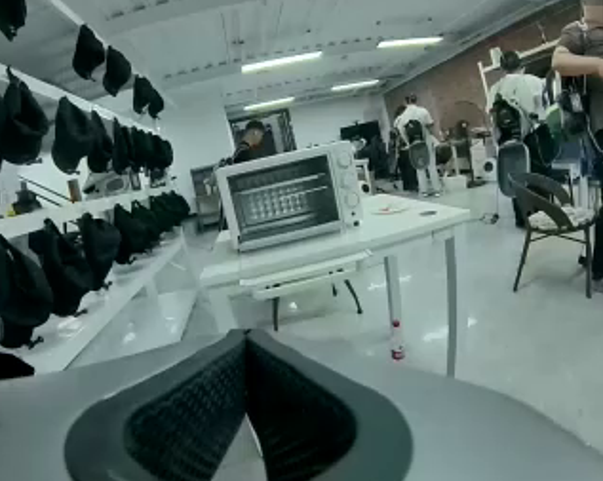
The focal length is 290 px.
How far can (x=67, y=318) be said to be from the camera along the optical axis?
793mm

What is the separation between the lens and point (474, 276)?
1958 mm

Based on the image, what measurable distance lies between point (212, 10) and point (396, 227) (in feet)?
9.366

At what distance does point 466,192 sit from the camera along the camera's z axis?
4.206 meters

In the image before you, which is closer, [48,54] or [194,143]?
[48,54]

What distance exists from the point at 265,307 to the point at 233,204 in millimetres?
1469

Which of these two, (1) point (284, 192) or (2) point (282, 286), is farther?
(1) point (284, 192)

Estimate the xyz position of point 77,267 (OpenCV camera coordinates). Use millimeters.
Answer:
(-627, 99, 670)

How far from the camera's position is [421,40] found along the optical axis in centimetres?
392.6

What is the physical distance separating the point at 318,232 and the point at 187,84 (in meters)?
4.514

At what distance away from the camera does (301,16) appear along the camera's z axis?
3.111 meters

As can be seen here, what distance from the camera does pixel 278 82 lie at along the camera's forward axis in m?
4.550

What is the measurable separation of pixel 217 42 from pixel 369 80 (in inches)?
114.65

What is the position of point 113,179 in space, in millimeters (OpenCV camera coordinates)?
(-1212, -367, 1573)

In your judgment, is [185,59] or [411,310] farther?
[185,59]

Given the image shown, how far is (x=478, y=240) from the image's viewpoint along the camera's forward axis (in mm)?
2500

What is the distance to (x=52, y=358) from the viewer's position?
58.0 cm

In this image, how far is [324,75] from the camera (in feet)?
15.149

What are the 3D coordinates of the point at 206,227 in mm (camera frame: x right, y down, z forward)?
(-1758, -220, 5150)

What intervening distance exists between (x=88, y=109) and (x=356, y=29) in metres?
4.501

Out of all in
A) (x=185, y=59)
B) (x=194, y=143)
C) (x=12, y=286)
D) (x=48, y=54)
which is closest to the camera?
(x=12, y=286)

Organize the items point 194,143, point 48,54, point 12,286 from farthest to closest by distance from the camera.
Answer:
point 194,143
point 48,54
point 12,286

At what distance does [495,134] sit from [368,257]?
2.418 metres
